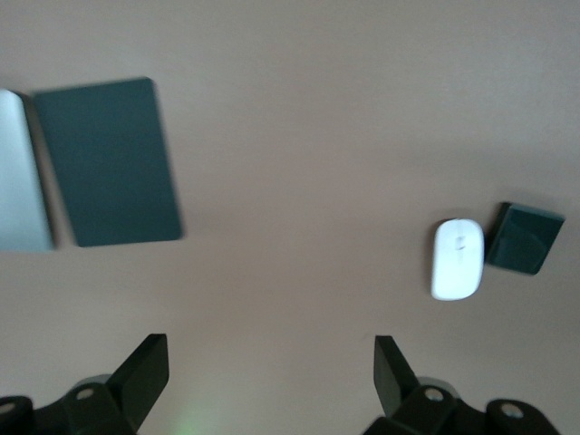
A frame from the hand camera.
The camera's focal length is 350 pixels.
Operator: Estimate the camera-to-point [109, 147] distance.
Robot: Approximately 442 mm
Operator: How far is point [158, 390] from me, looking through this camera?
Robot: Approximately 140 mm
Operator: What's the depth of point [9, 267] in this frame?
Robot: Approximately 503 mm
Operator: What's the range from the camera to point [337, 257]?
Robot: Approximately 474 mm
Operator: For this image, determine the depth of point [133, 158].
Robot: Approximately 444 mm
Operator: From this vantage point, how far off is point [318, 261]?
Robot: Approximately 476 mm
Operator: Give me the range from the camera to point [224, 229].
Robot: Approximately 469 mm
